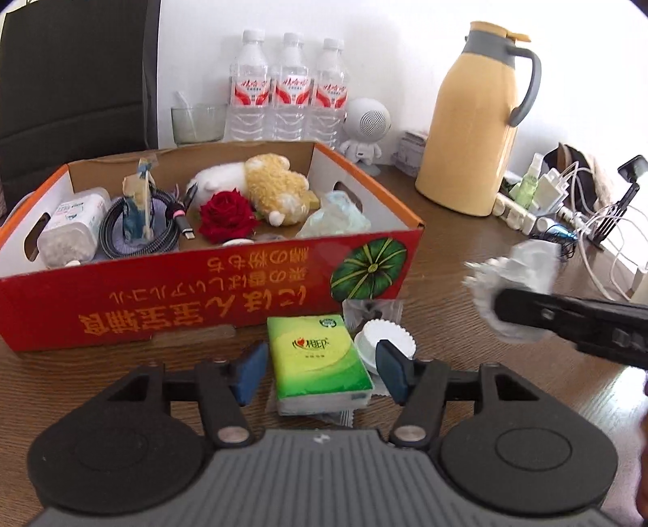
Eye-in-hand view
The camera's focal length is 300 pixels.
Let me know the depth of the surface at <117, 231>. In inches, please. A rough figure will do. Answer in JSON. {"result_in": 10}
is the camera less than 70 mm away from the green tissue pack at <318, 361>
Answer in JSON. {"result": false}
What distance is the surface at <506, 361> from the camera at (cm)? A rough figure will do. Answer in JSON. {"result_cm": 21}
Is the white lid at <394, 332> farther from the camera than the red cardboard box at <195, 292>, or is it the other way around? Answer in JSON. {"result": "white lid"}
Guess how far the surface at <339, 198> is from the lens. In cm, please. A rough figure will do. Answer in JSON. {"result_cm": 23}
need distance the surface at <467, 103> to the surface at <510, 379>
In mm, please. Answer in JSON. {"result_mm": 413}
